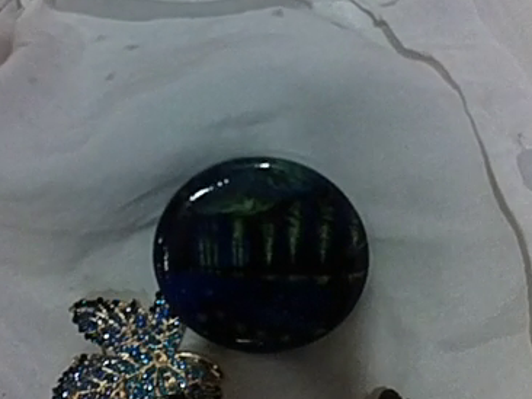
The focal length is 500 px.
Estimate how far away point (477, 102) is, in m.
0.112
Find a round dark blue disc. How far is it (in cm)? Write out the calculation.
Location: (262, 257)
Endpoints: (154, 254), (368, 254)
Apparent span = 368 − 154 = 214 px
Actual span ≈ 4.4 cm
Distance from the camera = focal length × actual span ÷ apparent span = 500 × 4.4 ÷ 214 = 10.3 cm
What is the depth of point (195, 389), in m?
0.100
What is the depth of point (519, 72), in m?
0.114
